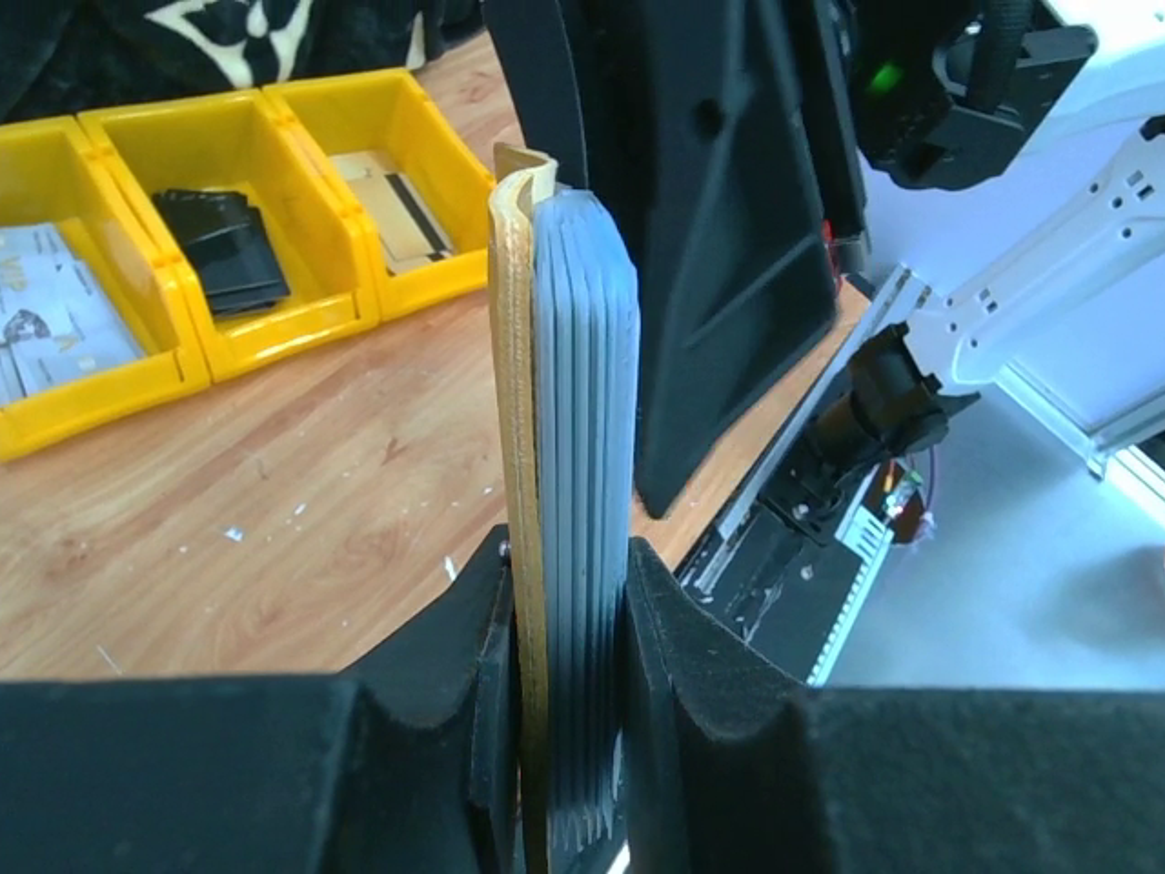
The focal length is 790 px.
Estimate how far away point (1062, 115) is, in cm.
29.3
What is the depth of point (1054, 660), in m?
0.682
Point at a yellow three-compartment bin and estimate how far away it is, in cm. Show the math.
Pixel: (68, 172)
Edge pixels: (139, 107), (236, 374)
Apparent span = √((236 - 139)² + (374 - 107)²) = 284 px
Real span ≈ 18.5 cm
Depth = focal length × real span / apparent span = 790 × 18.5 / 284 = 51.5 cm
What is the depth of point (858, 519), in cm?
67.0
